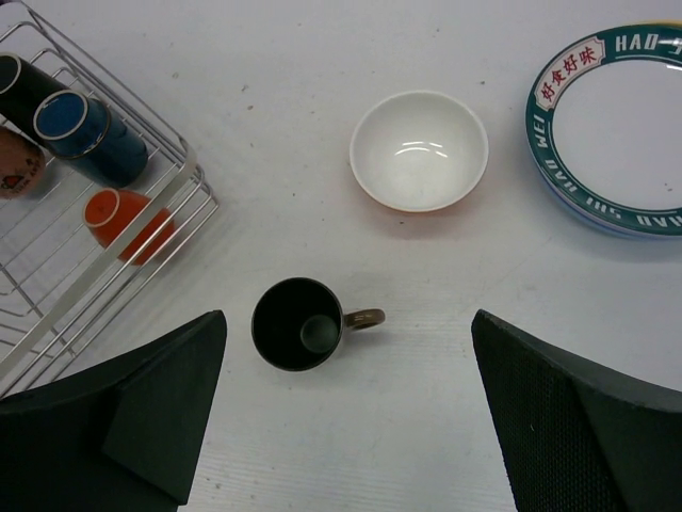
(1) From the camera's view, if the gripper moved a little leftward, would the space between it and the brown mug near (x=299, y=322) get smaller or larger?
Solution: smaller
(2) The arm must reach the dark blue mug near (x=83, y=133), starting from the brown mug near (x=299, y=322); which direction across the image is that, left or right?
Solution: left
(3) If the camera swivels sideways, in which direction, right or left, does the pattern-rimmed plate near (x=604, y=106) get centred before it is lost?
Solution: right
